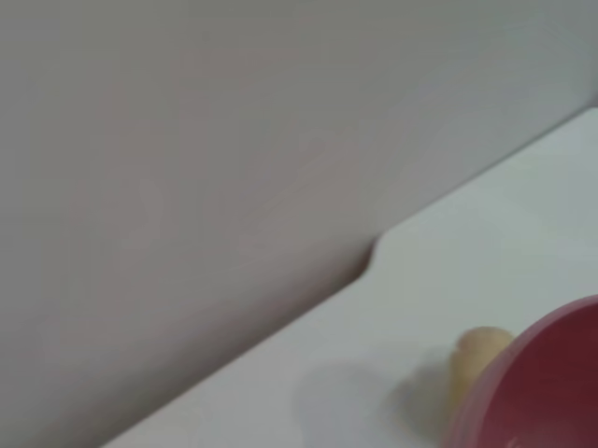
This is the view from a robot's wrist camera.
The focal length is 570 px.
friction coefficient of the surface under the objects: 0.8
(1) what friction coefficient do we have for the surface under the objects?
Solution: 0.8
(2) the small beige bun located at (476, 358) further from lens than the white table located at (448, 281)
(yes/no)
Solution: No
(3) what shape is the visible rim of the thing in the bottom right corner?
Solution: curved, like part of a circle
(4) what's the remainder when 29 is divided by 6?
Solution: The remainder is 5.
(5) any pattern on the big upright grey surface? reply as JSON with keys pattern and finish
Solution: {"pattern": "none", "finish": "plain"}
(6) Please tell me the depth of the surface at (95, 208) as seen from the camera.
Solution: That's 26.0 centimeters.
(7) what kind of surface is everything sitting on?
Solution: It's a plain, light-coloured flat surface, white or close to it.
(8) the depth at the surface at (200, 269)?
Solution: It's about 33.9 centimeters away.
